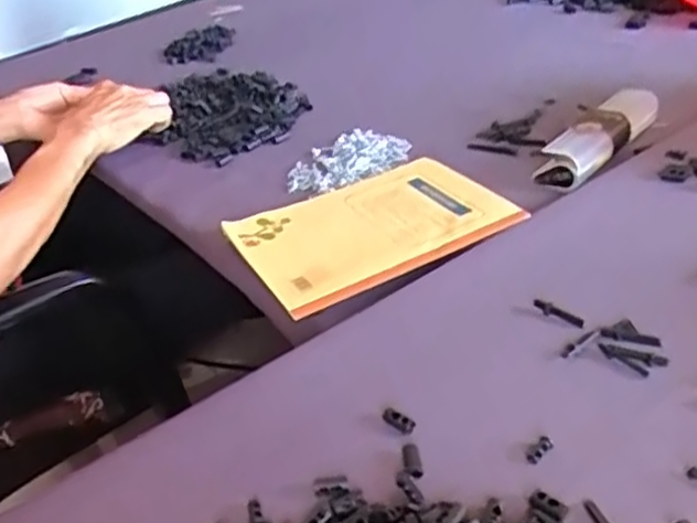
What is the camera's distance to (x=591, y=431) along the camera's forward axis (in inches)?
16.93

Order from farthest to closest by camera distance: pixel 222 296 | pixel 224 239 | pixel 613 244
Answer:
pixel 222 296
pixel 224 239
pixel 613 244

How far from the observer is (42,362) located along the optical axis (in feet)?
2.366

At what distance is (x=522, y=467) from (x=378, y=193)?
0.320 metres

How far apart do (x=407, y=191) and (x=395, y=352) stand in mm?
226

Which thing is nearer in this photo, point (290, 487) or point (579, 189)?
point (290, 487)

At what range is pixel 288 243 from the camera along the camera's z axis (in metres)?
0.618

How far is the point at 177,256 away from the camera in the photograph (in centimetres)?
76.9

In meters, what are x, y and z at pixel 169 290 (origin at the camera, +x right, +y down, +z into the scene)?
(-0.178, 0.029, 0.747)

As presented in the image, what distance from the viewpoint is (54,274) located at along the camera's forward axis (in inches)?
26.44

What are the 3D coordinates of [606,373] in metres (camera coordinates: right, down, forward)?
(0.155, 0.068, 0.469)

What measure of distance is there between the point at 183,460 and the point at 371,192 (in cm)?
33.5

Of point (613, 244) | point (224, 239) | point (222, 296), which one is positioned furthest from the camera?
point (222, 296)

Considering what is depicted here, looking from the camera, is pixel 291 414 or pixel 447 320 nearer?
pixel 291 414

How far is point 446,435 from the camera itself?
0.436 m

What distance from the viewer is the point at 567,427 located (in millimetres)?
432

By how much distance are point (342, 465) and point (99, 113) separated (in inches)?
20.02

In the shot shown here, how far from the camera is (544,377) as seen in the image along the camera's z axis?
0.466m

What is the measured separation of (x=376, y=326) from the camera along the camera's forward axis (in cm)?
50.7

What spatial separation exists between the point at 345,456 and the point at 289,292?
173mm

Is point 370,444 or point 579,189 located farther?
point 579,189

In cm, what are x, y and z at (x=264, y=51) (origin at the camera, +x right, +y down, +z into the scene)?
(-13.4, -33.4, 120.2)
